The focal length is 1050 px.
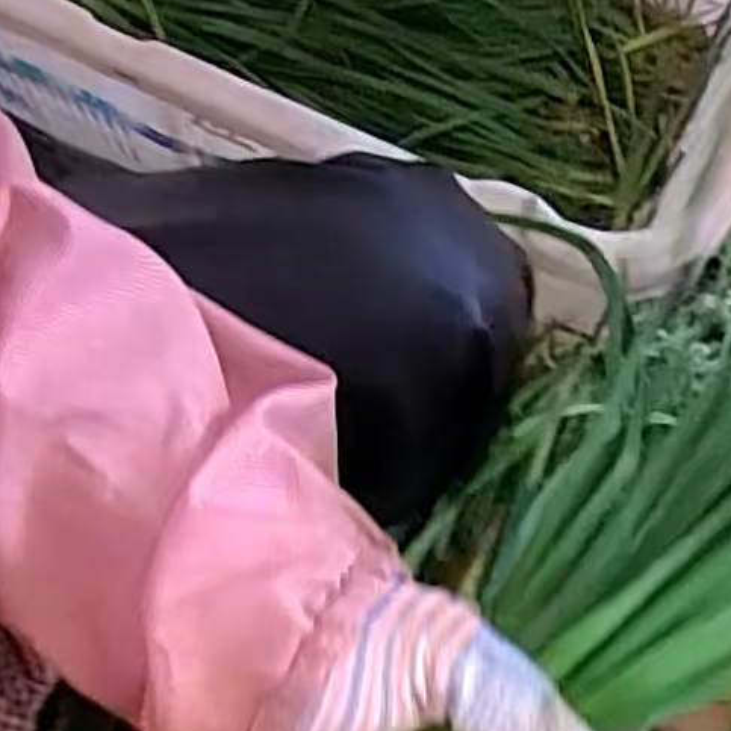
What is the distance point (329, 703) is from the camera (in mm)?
311

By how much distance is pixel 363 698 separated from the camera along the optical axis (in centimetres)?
31.1

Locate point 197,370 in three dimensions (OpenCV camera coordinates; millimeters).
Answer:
(-55, 0, 362)

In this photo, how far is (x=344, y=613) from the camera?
313 millimetres

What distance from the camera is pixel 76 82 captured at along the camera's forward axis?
2.111 ft

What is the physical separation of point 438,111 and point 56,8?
31.5 cm

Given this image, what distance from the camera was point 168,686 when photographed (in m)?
0.309

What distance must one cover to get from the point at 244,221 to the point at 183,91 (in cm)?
16.5

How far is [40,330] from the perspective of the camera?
1.086 feet

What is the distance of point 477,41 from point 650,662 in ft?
1.989

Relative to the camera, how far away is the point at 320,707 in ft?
1.021

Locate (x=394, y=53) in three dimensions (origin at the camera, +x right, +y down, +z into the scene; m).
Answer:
(0.023, -0.243, 0.792)

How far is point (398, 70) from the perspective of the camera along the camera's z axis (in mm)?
787

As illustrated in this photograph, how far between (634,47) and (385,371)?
20.94 inches

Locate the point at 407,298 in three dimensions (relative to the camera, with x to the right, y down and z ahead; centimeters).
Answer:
(1.7, -2.7, 41.2)

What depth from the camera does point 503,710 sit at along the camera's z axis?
30.0 centimetres

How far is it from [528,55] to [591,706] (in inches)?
24.41
